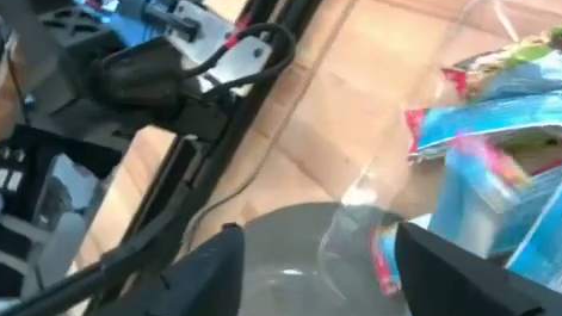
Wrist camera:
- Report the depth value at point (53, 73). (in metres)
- Around 0.275 m
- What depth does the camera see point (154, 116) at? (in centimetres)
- Around 31.8 cm
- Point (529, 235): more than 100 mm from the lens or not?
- Yes
